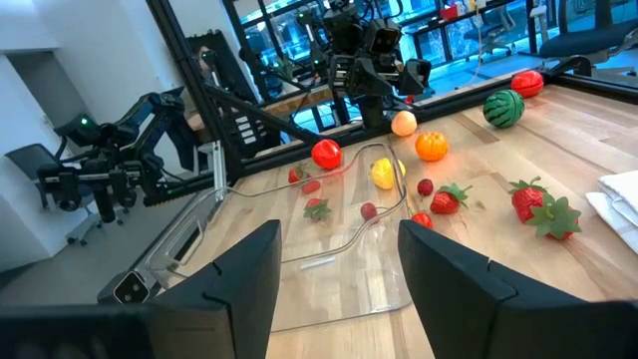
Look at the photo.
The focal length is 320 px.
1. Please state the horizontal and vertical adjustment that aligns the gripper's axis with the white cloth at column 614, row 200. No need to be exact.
Go 26 centimeters right and 7 centimeters down.
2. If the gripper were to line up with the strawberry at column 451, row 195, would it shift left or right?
Looks like right.
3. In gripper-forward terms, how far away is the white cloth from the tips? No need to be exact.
It's 17 centimeters.
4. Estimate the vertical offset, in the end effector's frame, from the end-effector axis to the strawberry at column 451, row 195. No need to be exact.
Move 10 centimeters down.
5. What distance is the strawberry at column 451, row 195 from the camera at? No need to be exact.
Looks like 39 centimeters.
